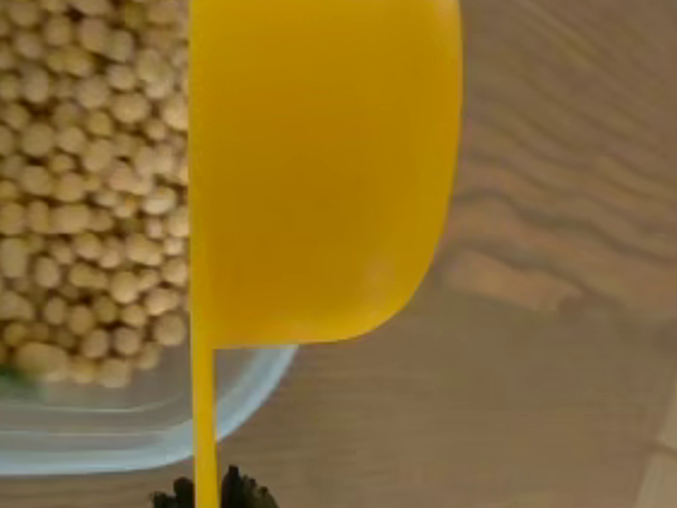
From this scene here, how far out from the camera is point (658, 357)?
53.6cm

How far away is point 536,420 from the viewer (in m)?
0.44

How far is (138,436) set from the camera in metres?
0.15

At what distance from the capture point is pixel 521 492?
44.3cm

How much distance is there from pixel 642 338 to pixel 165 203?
0.41m

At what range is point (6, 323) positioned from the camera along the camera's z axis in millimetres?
149

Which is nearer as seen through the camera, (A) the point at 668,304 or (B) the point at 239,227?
(B) the point at 239,227

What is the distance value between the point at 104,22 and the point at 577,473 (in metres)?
0.42

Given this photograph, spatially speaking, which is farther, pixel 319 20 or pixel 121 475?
pixel 121 475

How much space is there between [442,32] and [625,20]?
14.05 inches

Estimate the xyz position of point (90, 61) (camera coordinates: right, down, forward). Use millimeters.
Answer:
(-50, -39, 152)

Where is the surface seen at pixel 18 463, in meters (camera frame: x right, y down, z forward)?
(-0.058, 0.038, 0.133)

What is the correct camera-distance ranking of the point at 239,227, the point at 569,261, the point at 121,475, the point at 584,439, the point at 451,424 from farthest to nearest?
the point at 584,439 > the point at 569,261 > the point at 451,424 > the point at 121,475 > the point at 239,227

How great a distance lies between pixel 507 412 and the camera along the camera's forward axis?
412mm

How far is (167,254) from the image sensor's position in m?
0.17

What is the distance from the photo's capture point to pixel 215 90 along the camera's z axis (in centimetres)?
8.4

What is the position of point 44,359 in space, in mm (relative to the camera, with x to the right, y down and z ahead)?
(-61, 22, 154)

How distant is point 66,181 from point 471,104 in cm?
22.1

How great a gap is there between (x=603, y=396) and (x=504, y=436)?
0.331 feet

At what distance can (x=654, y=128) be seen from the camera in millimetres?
466

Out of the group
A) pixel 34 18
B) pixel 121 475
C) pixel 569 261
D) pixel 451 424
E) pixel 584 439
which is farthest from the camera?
pixel 584 439

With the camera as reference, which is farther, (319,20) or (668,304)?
(668,304)

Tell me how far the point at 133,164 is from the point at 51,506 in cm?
12.4
